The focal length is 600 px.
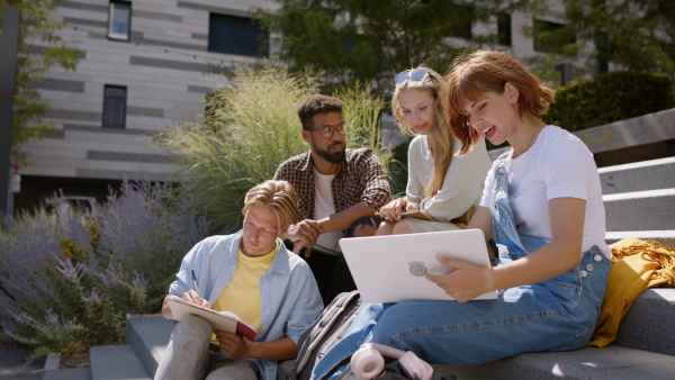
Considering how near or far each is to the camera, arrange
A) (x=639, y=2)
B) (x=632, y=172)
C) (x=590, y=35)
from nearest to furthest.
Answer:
(x=632, y=172) < (x=639, y=2) < (x=590, y=35)

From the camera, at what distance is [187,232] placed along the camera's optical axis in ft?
17.1

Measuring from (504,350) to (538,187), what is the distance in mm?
555

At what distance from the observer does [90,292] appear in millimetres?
4863

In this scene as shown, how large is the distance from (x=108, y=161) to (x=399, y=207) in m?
16.3

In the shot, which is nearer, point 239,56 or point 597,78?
point 597,78

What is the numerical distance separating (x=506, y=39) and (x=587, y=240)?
18.6 m

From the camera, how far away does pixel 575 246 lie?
1808mm

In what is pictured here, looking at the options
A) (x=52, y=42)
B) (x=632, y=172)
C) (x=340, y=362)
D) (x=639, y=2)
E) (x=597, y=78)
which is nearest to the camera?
(x=340, y=362)

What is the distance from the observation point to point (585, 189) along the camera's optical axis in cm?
186

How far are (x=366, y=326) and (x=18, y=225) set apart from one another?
17.5 feet

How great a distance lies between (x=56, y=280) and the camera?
4.95 metres

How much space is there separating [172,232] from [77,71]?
1397 centimetres

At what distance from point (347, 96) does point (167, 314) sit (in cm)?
382

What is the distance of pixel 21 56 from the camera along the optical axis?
14.9 meters

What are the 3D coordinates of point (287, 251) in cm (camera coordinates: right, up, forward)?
(-24, -30, 294)

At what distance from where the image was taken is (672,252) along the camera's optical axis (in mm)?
2391

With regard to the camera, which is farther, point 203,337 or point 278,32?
point 278,32

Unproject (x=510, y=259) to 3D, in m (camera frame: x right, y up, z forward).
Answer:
(0.62, -0.25, 2.16)

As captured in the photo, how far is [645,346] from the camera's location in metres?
2.09

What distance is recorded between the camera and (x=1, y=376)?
4.20 m

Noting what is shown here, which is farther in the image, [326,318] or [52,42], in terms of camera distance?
[52,42]

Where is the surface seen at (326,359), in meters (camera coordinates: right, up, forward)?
(-0.04, -0.56, 2.01)
